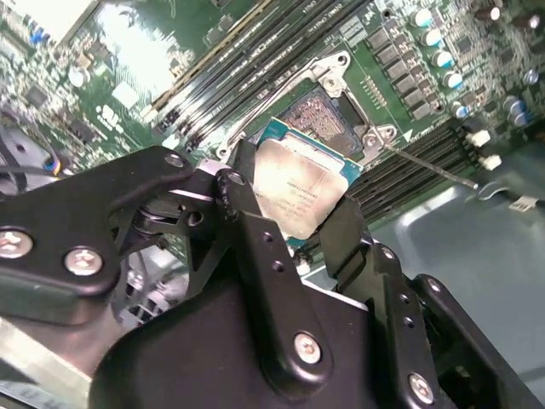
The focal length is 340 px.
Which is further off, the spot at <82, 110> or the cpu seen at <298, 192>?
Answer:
The spot at <82, 110>
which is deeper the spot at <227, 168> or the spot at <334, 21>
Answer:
The spot at <334, 21>
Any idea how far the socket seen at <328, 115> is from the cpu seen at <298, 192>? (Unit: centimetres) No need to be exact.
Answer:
8 centimeters
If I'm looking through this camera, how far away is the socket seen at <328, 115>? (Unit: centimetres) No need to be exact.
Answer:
21 centimeters
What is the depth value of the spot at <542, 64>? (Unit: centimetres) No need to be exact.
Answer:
20 centimeters
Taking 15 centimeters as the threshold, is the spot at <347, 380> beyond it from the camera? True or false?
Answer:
False
